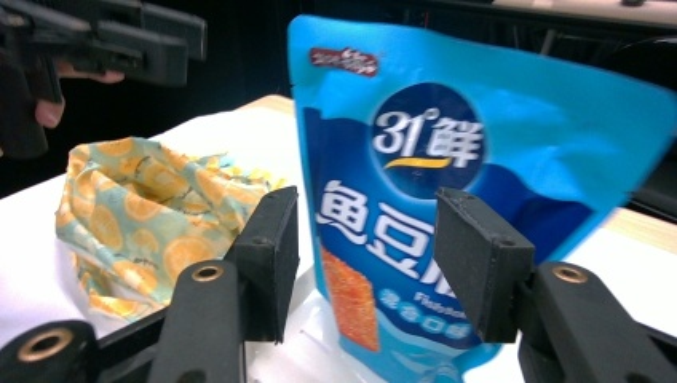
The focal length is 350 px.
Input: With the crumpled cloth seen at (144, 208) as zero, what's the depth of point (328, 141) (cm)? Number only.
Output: -9.7
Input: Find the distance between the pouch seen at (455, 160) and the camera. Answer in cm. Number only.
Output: 18.2
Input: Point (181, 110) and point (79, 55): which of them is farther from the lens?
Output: point (181, 110)
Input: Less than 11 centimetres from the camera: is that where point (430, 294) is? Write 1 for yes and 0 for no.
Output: 0
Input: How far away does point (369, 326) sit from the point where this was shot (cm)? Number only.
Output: 25.1
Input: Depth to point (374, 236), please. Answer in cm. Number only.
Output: 22.0
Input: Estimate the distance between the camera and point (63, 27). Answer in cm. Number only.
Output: 15.9
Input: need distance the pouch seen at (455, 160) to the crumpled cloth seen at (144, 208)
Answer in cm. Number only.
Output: 27.4
